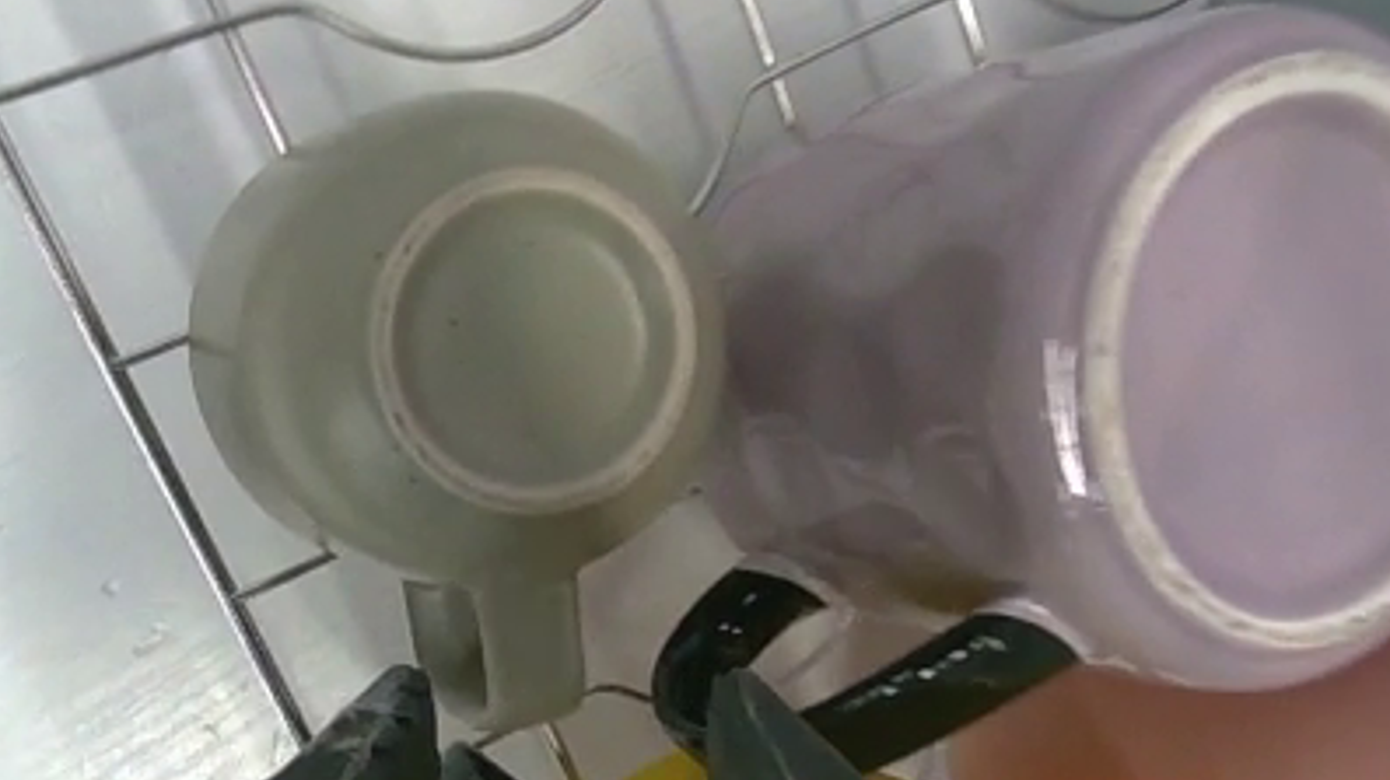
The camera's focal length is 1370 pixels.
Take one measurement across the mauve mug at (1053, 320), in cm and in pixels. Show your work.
Actual span: about 7.8 cm
Endpoints: (1004, 66), (1121, 663)
Span in the image = sqrt((1121 - 1004)^2 + (663 - 66)^2) = 608 px
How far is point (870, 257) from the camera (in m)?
0.18
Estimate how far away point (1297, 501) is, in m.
0.16
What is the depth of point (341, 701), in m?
0.26
